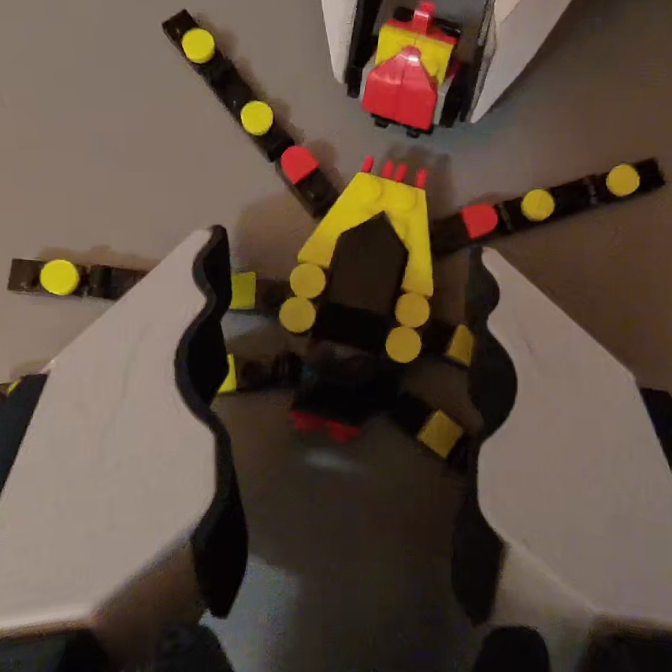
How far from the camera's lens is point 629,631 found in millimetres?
62

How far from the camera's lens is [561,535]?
0.07m

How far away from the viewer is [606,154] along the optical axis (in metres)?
0.17

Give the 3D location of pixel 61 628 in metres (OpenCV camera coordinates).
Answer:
(-0.026, 0.028, 0.064)

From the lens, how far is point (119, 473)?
0.08m

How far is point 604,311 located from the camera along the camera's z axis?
0.16m

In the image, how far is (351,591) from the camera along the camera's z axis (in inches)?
5.89

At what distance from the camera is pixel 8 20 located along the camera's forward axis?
0.548 ft

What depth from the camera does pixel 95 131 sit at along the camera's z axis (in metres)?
0.16

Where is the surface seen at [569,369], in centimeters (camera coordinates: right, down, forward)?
(3.5, 0.5, 9.4)

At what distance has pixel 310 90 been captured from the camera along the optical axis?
6.62 inches

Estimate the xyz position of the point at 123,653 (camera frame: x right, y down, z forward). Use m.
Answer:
(-0.021, 0.031, 0.066)
